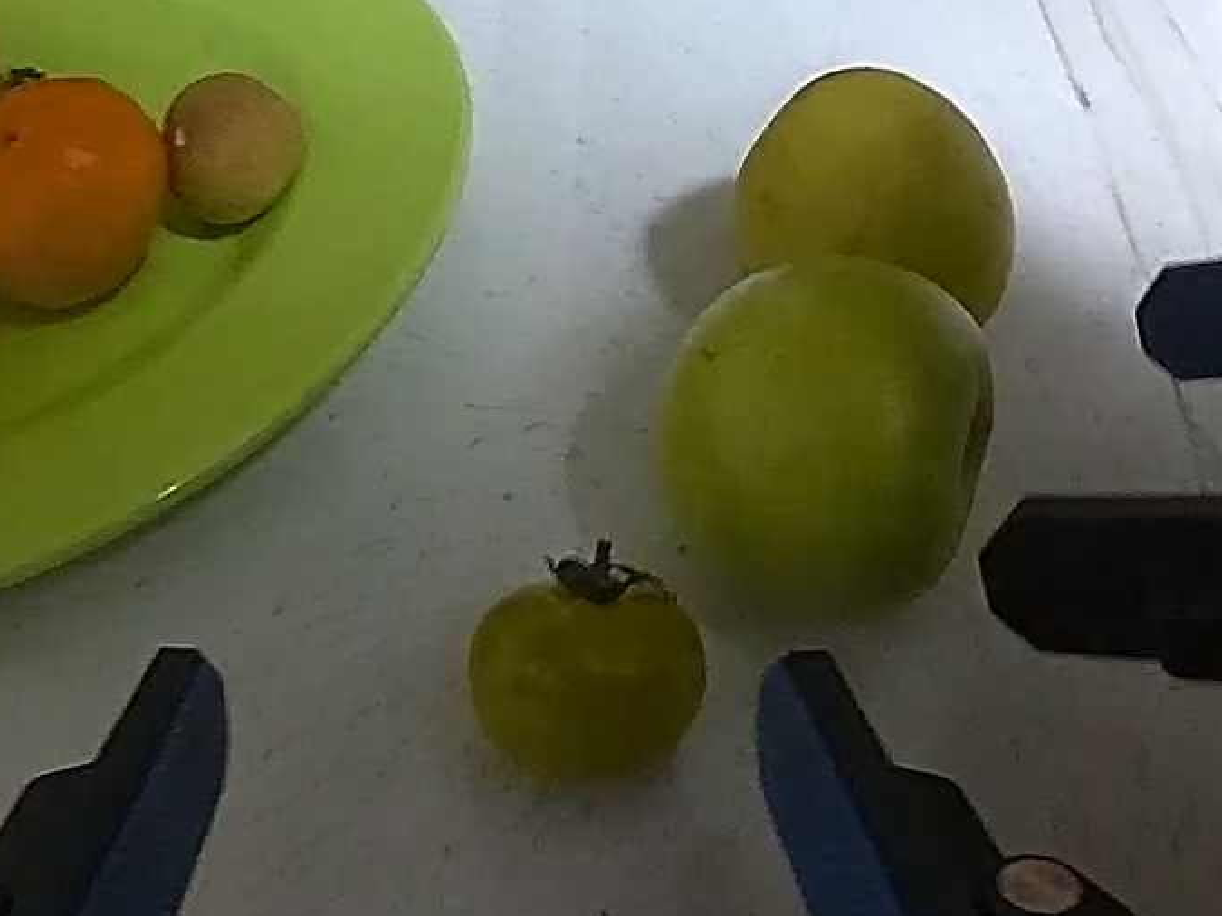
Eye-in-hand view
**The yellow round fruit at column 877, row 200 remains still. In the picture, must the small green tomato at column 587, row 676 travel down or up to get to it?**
up

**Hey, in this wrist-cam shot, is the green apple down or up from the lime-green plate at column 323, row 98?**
down

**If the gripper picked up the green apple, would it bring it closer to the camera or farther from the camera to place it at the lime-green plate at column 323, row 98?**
farther

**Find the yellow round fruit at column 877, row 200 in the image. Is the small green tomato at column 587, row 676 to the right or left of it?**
left

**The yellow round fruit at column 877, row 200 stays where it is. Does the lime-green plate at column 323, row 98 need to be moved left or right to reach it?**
right

